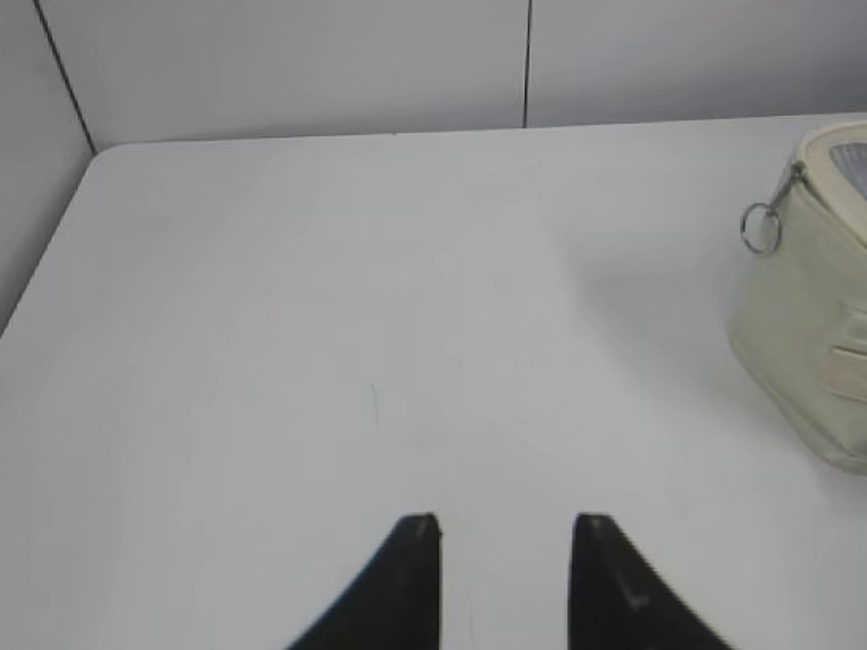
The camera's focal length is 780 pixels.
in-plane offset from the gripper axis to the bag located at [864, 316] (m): 0.172 to the right, 0.039 down
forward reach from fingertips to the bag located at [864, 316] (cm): 25.0
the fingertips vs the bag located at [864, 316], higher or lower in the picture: lower
